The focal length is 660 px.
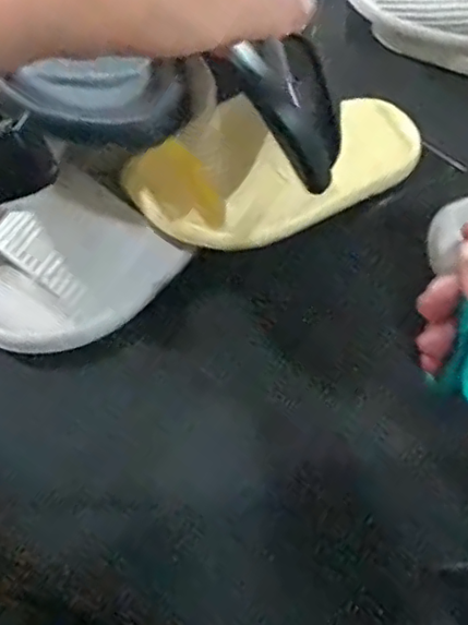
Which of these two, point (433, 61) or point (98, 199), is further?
point (433, 61)

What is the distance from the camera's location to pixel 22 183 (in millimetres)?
288

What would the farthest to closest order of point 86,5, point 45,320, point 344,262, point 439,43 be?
point 439,43, point 344,262, point 45,320, point 86,5

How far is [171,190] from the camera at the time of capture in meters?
0.481

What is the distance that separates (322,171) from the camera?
35.6cm

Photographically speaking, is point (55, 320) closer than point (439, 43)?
Yes

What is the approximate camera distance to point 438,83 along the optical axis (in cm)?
64.2

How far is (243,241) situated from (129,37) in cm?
24.4

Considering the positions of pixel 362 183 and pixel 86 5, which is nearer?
pixel 86 5

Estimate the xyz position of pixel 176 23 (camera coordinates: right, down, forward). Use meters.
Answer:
(-0.021, -0.107, 0.238)

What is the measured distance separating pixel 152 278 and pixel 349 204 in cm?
17.0

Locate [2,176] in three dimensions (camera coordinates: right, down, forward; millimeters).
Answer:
(-100, -59, 281)

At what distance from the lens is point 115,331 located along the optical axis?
0.469 metres

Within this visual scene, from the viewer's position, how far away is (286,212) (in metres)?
0.481

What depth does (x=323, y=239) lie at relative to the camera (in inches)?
19.87

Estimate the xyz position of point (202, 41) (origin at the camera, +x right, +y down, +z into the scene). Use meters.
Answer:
(-0.012, -0.104, 0.248)

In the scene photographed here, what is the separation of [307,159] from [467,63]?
373 mm

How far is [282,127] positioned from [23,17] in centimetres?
14.6

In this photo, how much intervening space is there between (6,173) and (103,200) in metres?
0.171

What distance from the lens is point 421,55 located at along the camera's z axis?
25.05 inches

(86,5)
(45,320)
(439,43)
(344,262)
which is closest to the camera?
(86,5)

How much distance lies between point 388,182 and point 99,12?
1.186 feet

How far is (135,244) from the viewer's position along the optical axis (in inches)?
18.17
